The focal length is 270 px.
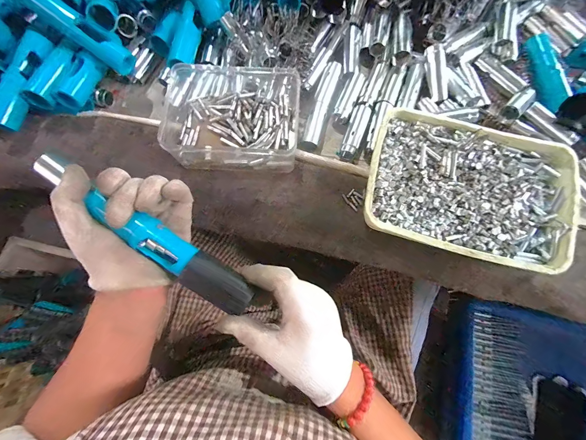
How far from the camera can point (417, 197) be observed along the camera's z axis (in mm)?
279

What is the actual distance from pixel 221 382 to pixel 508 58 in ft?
1.82

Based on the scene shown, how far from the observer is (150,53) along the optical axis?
0.38 m

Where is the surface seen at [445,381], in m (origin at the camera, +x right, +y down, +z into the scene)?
(0.312, 0.330, 0.546)

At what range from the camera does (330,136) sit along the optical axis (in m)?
0.36

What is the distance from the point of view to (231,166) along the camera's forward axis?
0.31 meters

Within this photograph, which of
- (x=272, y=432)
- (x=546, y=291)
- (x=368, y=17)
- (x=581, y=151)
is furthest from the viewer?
(x=368, y=17)

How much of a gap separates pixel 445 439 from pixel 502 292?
37.9cm

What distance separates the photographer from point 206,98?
0.33 meters

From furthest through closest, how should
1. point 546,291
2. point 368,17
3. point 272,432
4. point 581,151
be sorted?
1. point 368,17
2. point 581,151
3. point 546,291
4. point 272,432

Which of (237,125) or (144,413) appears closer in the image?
(144,413)

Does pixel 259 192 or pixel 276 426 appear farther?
pixel 259 192

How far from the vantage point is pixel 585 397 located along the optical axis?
1.777 ft

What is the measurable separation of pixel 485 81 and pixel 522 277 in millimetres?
263

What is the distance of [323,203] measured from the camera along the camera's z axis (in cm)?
31.7

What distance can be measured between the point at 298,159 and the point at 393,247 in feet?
0.50

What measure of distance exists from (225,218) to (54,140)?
0.23m

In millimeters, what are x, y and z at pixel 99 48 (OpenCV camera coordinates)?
(-237, -209, 326)

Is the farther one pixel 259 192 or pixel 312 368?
pixel 259 192

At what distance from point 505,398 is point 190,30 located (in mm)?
842

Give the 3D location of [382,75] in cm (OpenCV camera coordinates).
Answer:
(12.3, -19.7, 36.5)

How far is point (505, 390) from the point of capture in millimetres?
535

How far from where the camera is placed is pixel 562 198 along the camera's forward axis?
27.7cm
